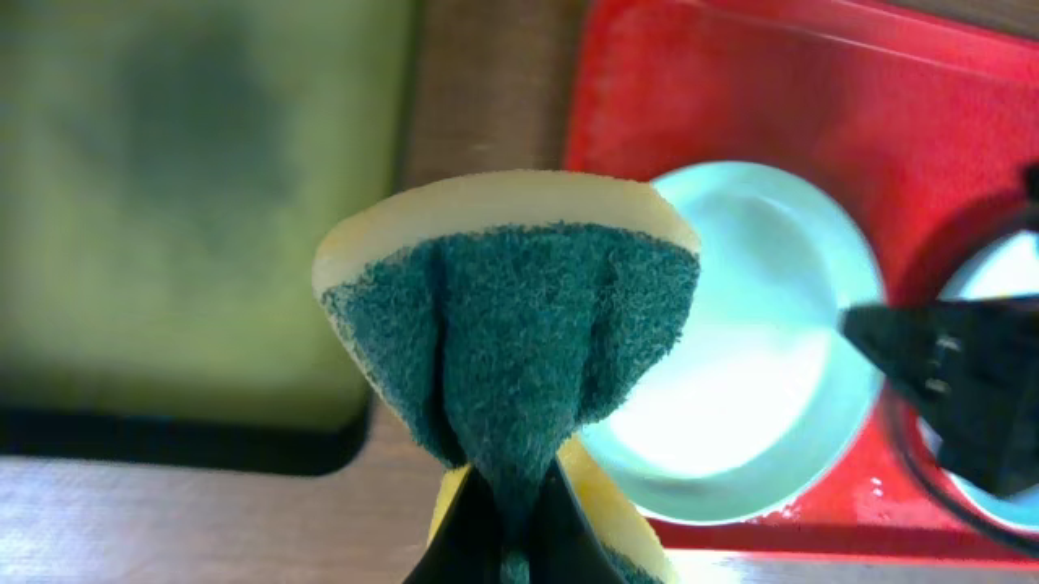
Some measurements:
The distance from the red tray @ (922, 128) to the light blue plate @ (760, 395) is 18 centimetres.
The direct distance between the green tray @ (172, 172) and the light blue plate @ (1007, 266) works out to 45 centimetres.
